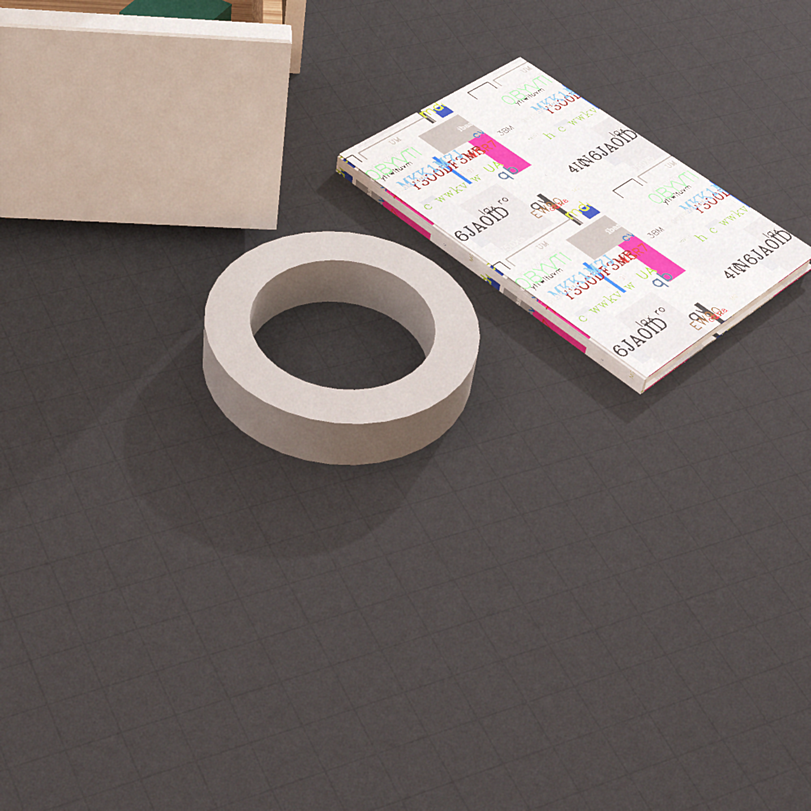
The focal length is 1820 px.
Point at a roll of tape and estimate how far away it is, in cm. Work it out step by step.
Position in the image: (329, 411)
Opposite edges: (205, 325), (473, 370)
Apparent size = √((473 - 205)² + (370 - 325)²) = 272 px
Actual size ≈ 10.9 cm
Distance from the camera = focal length · actual size / apparent size = 1820 · 10.9 / 272 = 72.9 cm
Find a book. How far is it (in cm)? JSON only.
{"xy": [578, 220], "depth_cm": 82.6}
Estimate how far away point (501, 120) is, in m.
0.871
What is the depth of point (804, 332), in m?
0.805
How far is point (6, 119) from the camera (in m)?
0.743
